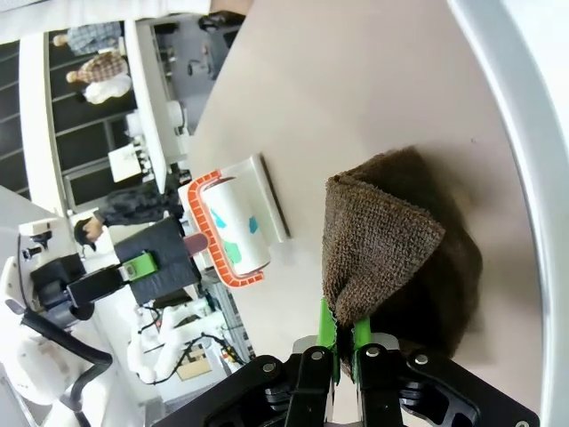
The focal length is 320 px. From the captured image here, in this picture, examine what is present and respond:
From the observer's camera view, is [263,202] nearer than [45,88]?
Yes

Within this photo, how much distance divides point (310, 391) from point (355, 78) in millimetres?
186

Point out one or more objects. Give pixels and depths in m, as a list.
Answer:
- cloth [383, 240]: 0.104 m
- lint roller [233, 228]: 0.322 m

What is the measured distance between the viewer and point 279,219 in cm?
36.0

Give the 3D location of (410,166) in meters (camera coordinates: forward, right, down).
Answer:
(0.177, 0.076, -0.033)

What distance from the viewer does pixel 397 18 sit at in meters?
0.145

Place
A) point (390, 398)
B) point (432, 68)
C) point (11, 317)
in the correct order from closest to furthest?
point (390, 398)
point (432, 68)
point (11, 317)

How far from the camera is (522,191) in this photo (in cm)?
11.7

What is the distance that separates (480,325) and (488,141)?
0.342 ft

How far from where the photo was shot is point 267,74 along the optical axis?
0.963 ft

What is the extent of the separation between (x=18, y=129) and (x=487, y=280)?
6718 mm

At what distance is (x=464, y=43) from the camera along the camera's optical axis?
11.8 centimetres

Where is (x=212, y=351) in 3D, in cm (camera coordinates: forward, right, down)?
(273.0, -61.2, 115.8)

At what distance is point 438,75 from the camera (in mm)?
139

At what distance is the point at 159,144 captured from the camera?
1459mm

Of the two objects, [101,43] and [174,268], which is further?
[101,43]

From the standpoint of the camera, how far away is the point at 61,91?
491.7 centimetres

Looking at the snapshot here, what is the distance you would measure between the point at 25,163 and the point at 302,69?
20.587 feet
